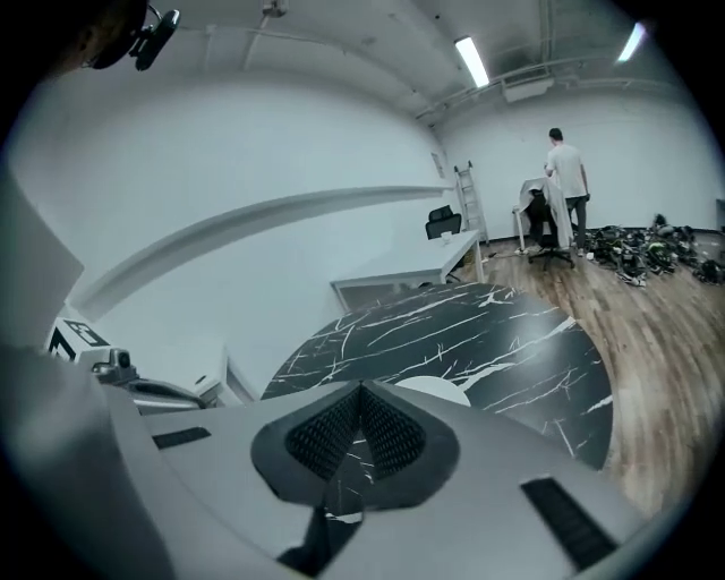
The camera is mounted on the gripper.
Quick one: depth of the spot at column 246, row 235? Roughly is fine.
100cm or so.
Depth comparison between the spot at column 304, row 281 and the spot at column 264, row 348: which is farther?
I think the spot at column 304, row 281.
Estimate the distance from the camera to the spot at column 461, row 365. Roughly is fine.
About 28cm.
